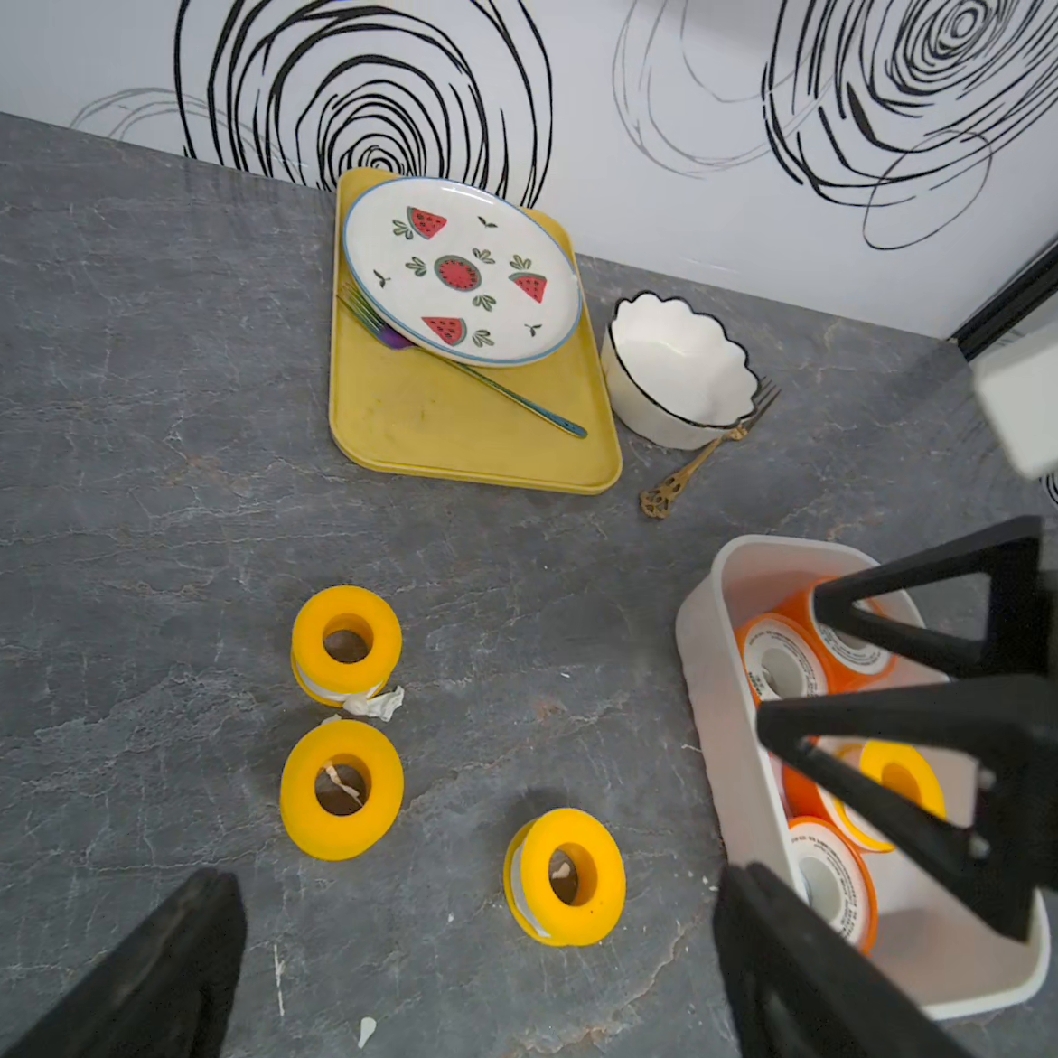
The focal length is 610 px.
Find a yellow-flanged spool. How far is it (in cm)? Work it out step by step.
Location: (557, 923)
Edge pixels: (503, 879), (624, 875)
Span in the image = √((624 − 503)² + (879 − 875)²) = 121 px
True span ≈ 6.3 cm
Distance = focal length × true span ÷ span in the image = 610 × 6.3 ÷ 121 = 31.8 cm
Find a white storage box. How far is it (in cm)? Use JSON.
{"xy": [949, 961], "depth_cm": 33.9}
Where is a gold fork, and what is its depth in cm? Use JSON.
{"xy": [654, 502], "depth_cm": 47.1}
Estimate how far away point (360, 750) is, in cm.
30.1
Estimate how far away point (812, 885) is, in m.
0.345
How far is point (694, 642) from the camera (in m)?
0.387
